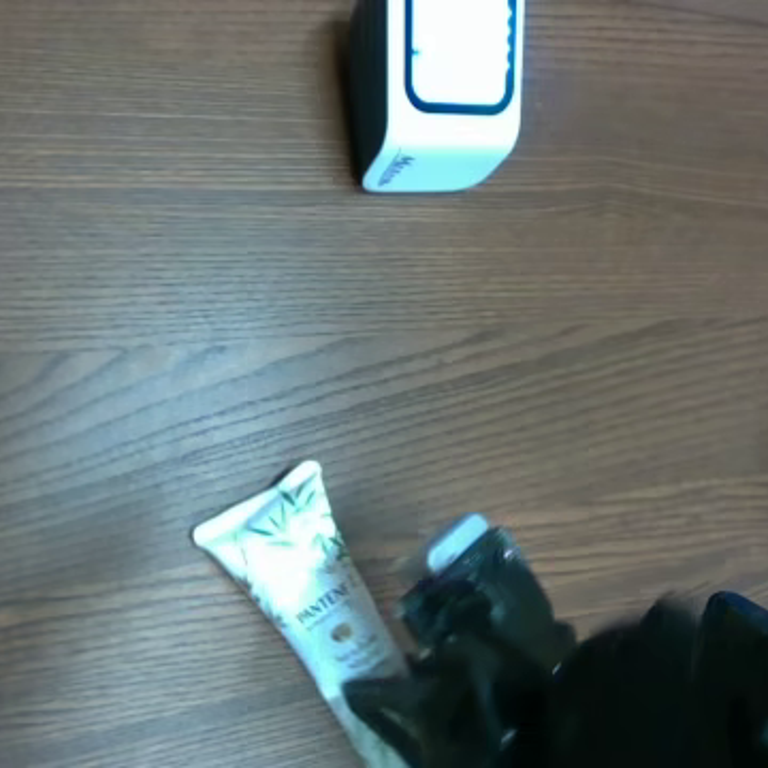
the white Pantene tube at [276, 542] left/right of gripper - left
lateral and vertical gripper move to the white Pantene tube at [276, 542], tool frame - 2 centimeters left, 17 centimeters down
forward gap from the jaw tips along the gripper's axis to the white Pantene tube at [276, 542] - 22 centimeters
